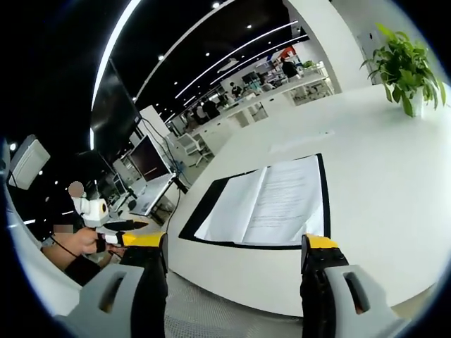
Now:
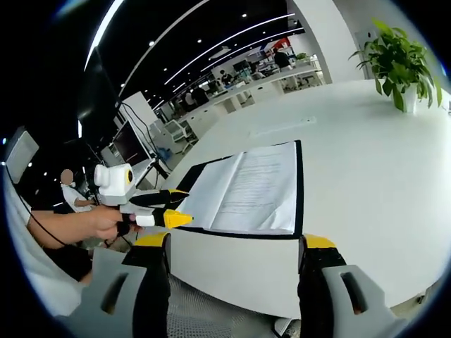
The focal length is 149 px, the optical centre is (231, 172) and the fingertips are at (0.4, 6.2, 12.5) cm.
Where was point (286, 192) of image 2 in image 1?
[314, 205]
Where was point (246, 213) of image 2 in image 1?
[277, 226]
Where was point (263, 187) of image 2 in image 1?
[291, 201]
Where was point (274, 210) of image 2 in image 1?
[304, 223]
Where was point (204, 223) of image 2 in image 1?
[234, 237]
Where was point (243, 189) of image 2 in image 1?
[272, 204]
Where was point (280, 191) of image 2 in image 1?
[308, 204]
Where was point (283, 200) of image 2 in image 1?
[312, 212]
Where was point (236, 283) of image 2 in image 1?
[271, 292]
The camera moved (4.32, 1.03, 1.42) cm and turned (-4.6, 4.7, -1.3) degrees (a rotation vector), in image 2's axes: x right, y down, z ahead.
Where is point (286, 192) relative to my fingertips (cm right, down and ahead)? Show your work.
In image 1: (314, 205)
Lens distortion: too large to triangulate
Depth: about 29.6 cm
Right of the camera: about 11.5 cm
Down from the camera: about 4.3 cm
From the fingertips = (right, down, depth) - fingertips = (11.5, 4.3, 29.6) - (0.4, 6.2, 12.5) = (11.1, -1.9, 17.1) cm
Would closing now pinch that exact spot? no
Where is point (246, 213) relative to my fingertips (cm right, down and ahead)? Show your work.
In image 1: (277, 226)
Lens distortion: too large to triangulate
Depth: about 30.9 cm
Right of the camera: about 3.1 cm
Down from the camera: about 8.7 cm
From the fingertips = (right, down, depth) - fingertips = (3.1, 8.7, 30.9) - (0.4, 6.2, 12.5) = (2.7, 2.5, 18.4) cm
Would closing now pinch that exact spot? no
